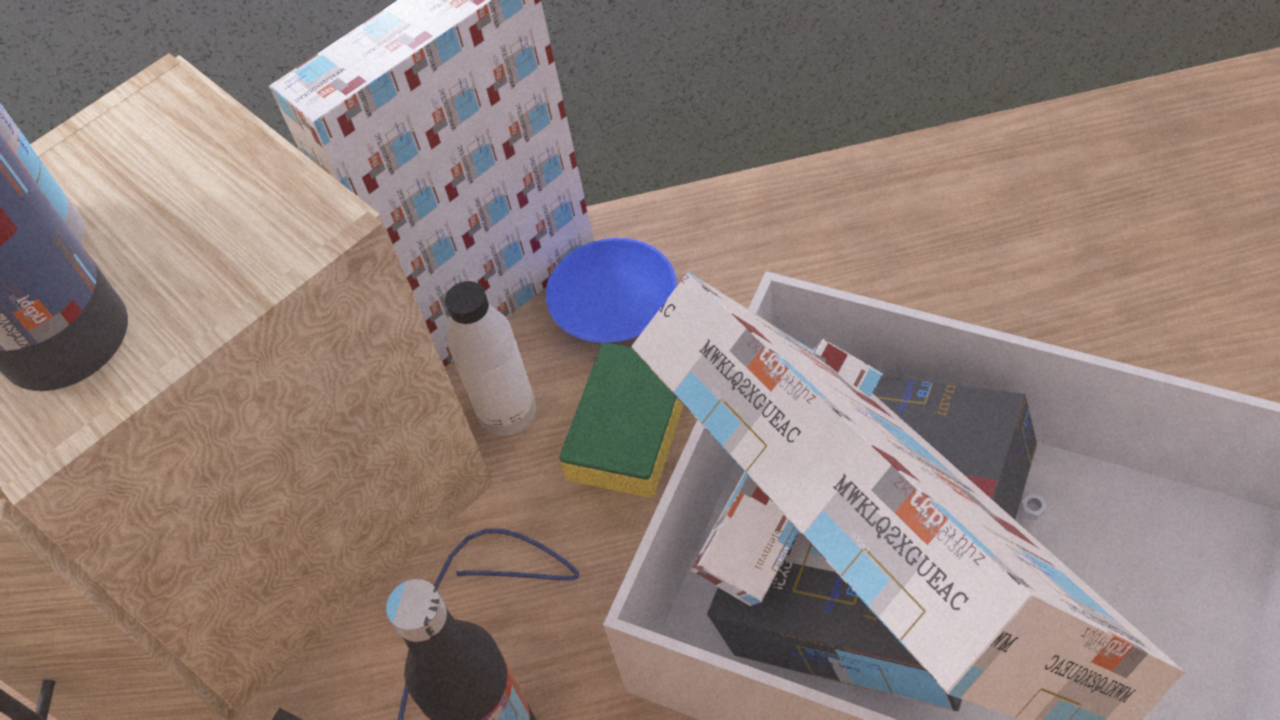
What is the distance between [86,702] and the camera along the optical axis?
0.878 meters

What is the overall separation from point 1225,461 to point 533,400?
52.2 cm

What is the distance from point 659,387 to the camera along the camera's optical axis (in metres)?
1.008

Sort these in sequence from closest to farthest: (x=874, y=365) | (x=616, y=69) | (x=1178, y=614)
(x=1178, y=614) < (x=874, y=365) < (x=616, y=69)

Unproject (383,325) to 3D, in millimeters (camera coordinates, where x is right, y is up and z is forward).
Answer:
(-163, 22, 808)

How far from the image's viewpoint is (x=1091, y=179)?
1123mm

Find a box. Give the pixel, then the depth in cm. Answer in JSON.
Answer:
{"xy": [449, 145], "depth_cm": 93.4}

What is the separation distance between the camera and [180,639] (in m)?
0.835

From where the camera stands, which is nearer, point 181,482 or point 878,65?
point 181,482

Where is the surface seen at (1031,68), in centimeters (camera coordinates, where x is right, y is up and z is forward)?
(45.7, 34.0, 148.8)

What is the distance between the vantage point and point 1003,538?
67.8 cm

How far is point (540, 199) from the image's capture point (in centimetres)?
104.6

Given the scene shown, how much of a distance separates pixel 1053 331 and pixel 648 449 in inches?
13.70

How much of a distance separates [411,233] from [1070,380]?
492 millimetres

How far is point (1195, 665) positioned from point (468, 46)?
65.6 cm

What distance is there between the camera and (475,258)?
1.031 metres

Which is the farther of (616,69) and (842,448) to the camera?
(616,69)

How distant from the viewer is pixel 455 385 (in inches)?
42.30
